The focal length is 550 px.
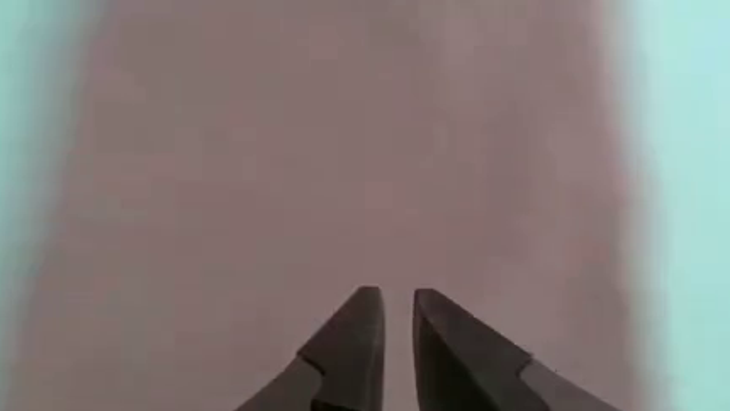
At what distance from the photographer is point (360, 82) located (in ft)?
0.744

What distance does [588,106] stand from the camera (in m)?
0.251

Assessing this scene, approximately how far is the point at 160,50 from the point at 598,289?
0.651 ft

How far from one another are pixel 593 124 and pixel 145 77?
19.0 centimetres

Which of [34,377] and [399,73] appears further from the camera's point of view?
[399,73]

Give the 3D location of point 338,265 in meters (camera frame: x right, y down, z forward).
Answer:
(-0.010, 0.022, 0.202)

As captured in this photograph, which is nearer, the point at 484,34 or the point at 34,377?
the point at 34,377

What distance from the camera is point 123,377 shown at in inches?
6.82

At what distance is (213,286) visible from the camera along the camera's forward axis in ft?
0.619

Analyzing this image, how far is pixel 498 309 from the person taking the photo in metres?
0.212

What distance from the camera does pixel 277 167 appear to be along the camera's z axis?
20.7 centimetres

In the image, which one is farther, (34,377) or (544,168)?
(544,168)

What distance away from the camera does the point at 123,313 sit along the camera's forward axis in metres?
0.179

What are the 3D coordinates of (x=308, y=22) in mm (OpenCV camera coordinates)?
(-24, -76, 229)

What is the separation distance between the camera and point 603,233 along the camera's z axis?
23.4 centimetres

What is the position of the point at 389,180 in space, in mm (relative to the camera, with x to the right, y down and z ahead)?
(9, -10, 217)

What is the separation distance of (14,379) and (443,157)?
0.172 meters

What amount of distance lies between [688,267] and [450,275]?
11.0 cm

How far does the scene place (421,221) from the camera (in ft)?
0.707

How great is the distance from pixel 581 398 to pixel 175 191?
0.164 m

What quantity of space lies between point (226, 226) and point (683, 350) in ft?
0.623
